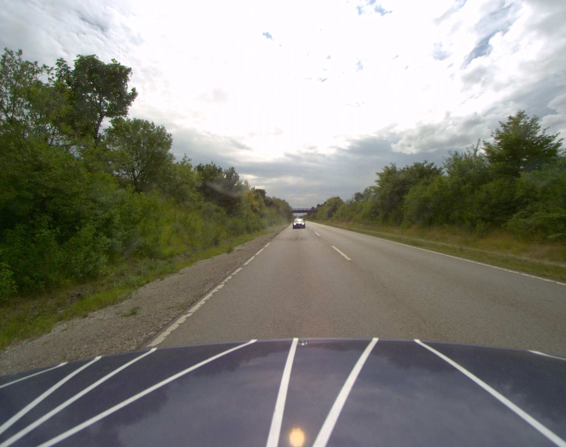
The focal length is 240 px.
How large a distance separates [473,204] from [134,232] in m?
17.0

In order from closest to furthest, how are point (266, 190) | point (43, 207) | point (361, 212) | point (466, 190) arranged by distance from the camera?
point (43, 207) → point (466, 190) → point (361, 212) → point (266, 190)

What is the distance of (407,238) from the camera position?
15.8m

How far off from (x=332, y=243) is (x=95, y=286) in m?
11.0

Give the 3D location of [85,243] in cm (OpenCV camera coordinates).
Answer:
(-491, 48, 625)

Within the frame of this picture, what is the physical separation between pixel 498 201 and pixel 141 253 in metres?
16.9

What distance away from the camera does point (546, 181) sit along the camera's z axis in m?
9.86

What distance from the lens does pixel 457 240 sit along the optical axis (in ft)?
41.8

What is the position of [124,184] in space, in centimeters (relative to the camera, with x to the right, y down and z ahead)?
(-949, -237, 1479)

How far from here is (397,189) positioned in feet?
79.1

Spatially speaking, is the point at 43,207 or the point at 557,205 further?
the point at 557,205

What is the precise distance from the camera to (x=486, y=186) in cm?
1207

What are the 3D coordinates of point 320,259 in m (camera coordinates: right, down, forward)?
(1.51, 1.41, 9.19)

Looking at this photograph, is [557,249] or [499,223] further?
[499,223]

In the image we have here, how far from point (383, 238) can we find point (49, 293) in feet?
51.9

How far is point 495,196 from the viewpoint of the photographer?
11.4 meters

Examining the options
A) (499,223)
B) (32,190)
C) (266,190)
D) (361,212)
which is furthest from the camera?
(266,190)

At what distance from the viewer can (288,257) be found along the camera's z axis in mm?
10019

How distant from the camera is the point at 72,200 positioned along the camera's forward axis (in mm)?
7215

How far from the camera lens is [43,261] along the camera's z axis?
573 cm

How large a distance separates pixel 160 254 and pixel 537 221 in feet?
51.8

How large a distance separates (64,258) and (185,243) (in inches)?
278

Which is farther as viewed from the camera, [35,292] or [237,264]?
[237,264]
